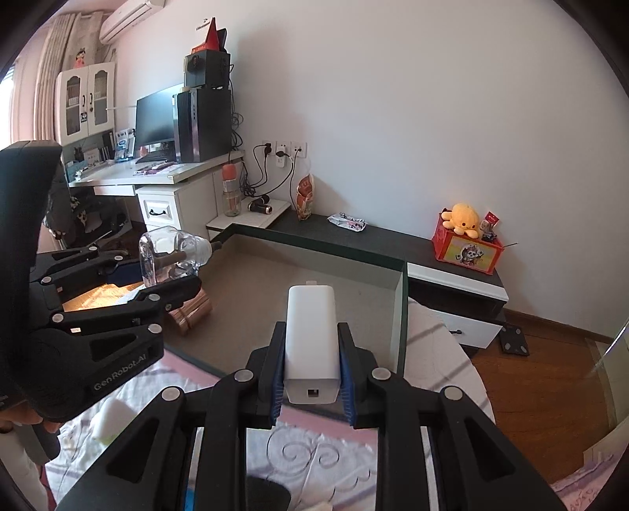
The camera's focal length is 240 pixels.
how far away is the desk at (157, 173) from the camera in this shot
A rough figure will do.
It's roughly 0.88 meters from the lens.

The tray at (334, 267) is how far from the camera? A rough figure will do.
Maybe 0.36 meters.

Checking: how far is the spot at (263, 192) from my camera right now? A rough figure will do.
Estimated at 1.33 meters.

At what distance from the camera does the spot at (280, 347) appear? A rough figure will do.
Looks like 0.09 meters.

